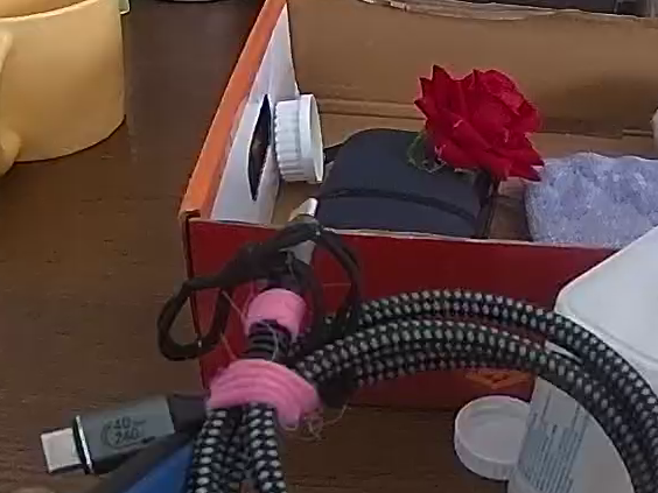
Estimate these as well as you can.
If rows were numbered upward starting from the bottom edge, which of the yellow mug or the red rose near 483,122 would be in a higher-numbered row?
The yellow mug
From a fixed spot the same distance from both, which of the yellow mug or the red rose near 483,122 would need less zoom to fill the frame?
The yellow mug
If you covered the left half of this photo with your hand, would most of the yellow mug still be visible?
No
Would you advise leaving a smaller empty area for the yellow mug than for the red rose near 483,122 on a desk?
No
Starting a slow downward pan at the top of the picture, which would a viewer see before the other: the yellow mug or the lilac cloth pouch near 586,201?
The yellow mug
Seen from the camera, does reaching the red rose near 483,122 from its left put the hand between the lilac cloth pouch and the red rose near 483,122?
No
